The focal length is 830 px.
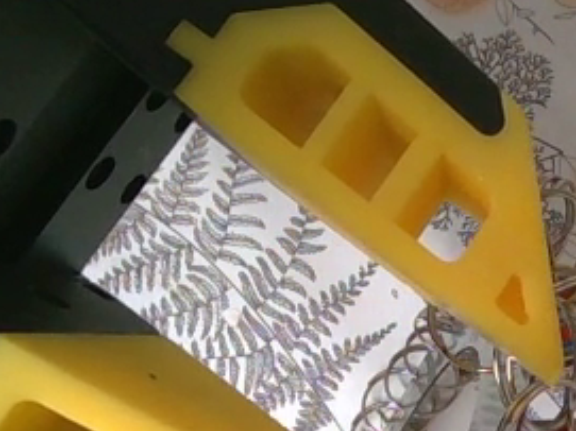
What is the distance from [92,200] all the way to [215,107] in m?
0.050

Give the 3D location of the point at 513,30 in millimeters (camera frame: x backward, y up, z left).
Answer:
(-281, 64, -78)

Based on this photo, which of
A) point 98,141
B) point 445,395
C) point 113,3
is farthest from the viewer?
point 445,395

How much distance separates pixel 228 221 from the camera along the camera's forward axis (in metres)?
0.301

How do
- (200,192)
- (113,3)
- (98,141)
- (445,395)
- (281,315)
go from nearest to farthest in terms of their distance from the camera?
(113,3)
(98,141)
(445,395)
(281,315)
(200,192)

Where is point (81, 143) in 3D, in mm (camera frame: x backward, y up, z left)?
(-138, 11, 31)

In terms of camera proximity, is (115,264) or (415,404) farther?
(115,264)

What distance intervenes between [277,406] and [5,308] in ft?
0.551

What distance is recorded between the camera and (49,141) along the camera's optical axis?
0.422ft

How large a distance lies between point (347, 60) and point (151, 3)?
23mm

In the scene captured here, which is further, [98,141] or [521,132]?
[98,141]

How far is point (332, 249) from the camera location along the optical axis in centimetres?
28.0

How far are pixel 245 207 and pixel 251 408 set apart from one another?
0.167 m

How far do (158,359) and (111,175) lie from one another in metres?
0.032

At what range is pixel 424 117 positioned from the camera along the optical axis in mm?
103

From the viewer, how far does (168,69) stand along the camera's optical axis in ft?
0.329

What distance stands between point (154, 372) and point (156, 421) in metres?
0.022

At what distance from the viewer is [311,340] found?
27.2 cm

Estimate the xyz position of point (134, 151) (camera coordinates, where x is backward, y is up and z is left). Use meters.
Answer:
(-0.147, 0.010, 0.025)

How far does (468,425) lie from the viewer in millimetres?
229

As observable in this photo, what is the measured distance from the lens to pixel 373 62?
102 mm

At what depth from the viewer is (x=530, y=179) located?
0.105 m

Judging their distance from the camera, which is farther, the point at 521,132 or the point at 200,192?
the point at 200,192
